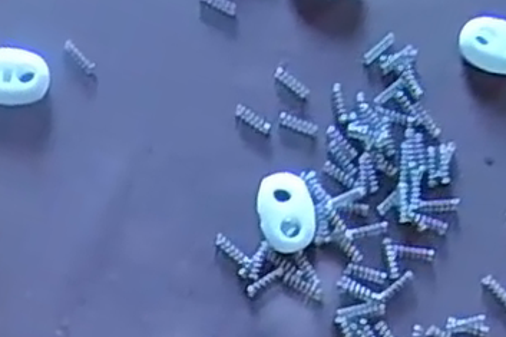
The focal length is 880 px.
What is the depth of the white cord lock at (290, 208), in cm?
24.9
